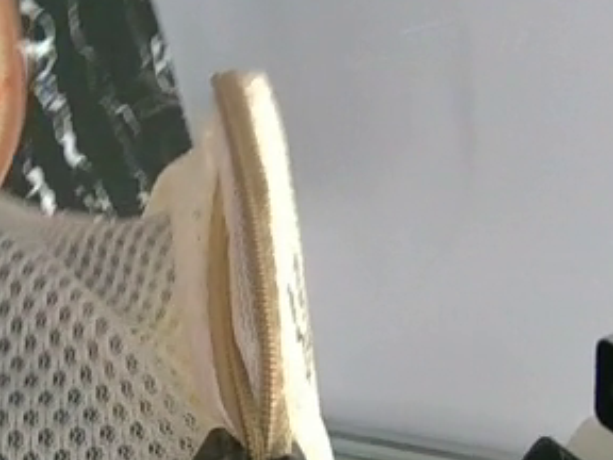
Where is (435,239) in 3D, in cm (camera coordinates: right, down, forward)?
(10.1, 0.9, 66.1)

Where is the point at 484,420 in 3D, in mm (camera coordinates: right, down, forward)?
(170, 183, 784)

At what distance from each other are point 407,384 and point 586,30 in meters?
0.382

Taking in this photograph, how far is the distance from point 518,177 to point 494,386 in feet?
0.762

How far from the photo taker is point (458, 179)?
2.032 ft

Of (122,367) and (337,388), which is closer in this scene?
(122,367)

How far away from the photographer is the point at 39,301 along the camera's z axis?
16.7 cm

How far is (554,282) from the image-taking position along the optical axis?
25.69 inches

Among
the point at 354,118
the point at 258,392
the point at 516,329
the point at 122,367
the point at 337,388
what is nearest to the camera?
the point at 258,392

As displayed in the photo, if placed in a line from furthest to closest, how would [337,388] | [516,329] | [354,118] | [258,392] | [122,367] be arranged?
[337,388], [516,329], [354,118], [122,367], [258,392]

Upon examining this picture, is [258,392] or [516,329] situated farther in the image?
[516,329]

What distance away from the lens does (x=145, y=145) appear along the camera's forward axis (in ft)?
1.735

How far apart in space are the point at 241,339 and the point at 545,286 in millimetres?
552

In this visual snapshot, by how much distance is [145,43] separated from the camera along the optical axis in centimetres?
52.1

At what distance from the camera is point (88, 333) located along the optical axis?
16.4cm

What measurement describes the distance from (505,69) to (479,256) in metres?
0.163

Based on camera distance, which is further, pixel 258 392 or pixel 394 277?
pixel 394 277

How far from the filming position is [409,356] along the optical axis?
76.1cm

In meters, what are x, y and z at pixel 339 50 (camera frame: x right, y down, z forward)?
(0.022, -0.119, 0.580)

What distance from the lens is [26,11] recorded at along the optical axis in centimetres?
41.5

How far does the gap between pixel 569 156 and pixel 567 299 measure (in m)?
0.134

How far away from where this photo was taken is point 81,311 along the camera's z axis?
0.546ft

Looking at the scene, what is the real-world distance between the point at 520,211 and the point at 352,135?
135 mm
